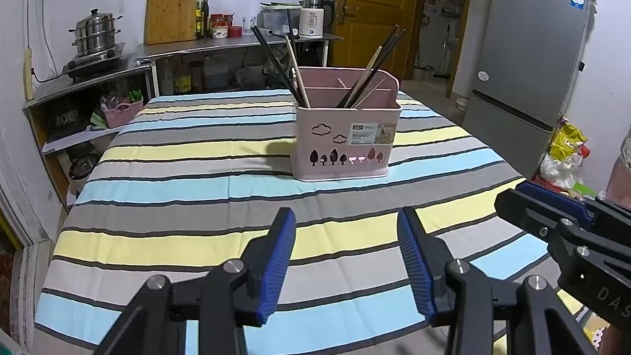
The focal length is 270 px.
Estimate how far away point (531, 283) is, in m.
0.062
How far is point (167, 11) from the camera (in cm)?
118.4
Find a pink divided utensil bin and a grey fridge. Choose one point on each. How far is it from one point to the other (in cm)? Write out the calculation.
Pink divided utensil bin: at (337, 144), depth ≈ 36.7 cm
Grey fridge: at (529, 66), depth ≈ 100.9 cm
Difference in the image plane ≈ 93.0 cm
Depth difference = 100.9 - 36.7 = 64.2 cm
Distance = √(difference in the image plane² + depth difference²) = √(93.0² + 64.2²) = 113.0 cm
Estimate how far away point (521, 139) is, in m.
1.122
